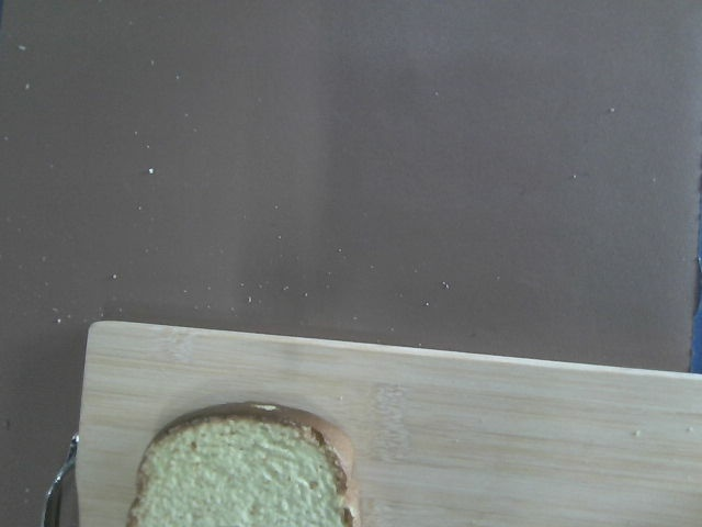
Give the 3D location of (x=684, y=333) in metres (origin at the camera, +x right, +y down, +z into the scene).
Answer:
(0.169, 0.036, 0.257)

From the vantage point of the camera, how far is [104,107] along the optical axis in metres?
0.291

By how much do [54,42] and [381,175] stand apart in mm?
208

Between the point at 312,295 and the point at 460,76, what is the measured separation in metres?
0.143

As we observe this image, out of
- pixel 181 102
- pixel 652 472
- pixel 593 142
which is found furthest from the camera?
pixel 181 102

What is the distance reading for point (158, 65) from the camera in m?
0.289

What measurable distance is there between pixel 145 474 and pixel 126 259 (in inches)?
4.54

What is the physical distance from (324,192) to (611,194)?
0.493 feet

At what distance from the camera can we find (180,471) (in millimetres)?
240

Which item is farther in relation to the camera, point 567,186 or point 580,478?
point 567,186

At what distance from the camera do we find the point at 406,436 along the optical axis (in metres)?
0.251

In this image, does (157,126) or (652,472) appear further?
(157,126)

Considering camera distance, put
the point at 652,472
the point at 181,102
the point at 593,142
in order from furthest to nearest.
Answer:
the point at 181,102, the point at 593,142, the point at 652,472

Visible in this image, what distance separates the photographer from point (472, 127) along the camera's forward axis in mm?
271

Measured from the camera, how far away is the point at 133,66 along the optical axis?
29.0 cm

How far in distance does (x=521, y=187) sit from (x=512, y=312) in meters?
0.066

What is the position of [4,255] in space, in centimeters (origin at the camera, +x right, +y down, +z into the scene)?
(-20.1, -0.4, 29.3)

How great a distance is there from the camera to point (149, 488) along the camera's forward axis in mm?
241

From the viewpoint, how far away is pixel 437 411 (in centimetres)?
25.0

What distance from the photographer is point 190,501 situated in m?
0.240

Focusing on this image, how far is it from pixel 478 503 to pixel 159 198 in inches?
9.15

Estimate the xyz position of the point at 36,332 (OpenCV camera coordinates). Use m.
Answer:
(-0.180, 0.040, 0.289)

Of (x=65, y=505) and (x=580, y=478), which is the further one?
(x=65, y=505)
